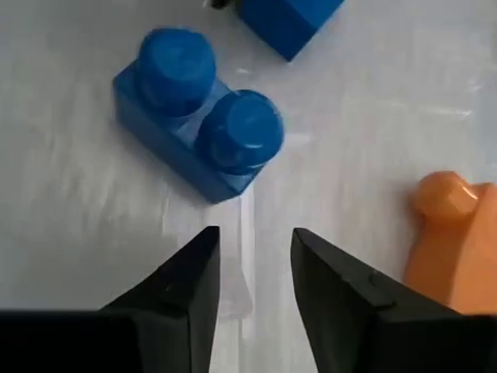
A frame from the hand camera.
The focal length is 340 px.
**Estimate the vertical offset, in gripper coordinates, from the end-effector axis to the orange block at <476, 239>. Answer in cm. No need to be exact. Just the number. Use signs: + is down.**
3

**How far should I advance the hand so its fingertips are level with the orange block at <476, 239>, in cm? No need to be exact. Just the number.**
5

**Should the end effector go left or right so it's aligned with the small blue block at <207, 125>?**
left

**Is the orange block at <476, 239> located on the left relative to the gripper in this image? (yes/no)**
No.

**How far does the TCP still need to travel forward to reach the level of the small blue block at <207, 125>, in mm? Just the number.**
24

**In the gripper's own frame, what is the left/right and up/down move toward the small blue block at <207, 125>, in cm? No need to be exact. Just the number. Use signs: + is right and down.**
[-2, -3]

